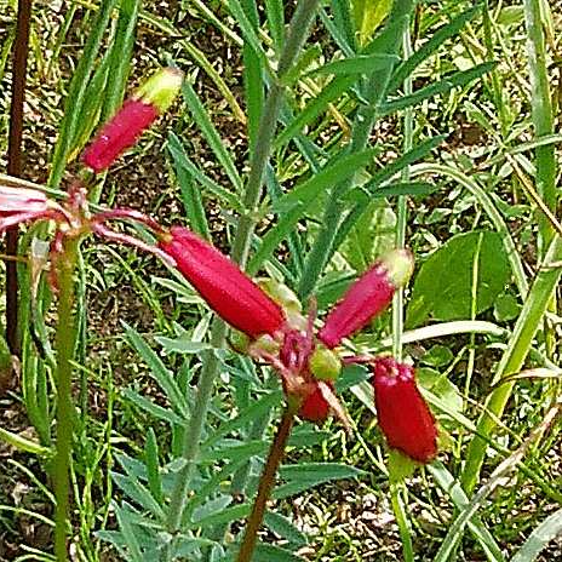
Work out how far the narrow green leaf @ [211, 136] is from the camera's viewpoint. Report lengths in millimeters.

275mm.

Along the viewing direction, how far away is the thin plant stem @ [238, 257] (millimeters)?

262mm.

